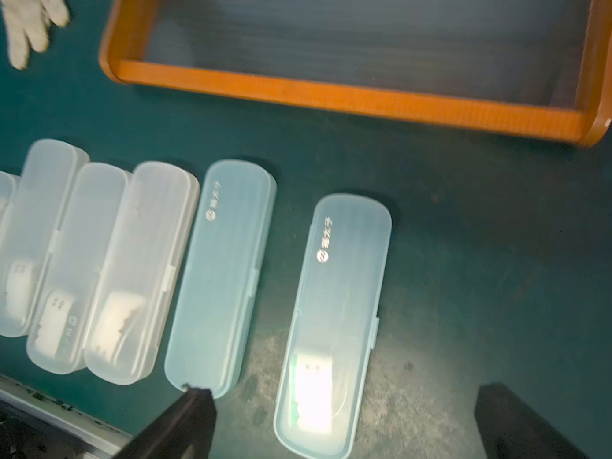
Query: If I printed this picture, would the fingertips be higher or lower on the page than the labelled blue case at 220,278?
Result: lower
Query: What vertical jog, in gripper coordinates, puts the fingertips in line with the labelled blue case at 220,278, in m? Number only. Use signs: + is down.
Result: 0.070
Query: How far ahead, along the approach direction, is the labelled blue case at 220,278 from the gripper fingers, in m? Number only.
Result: 0.182
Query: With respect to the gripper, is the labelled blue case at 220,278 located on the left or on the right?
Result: left
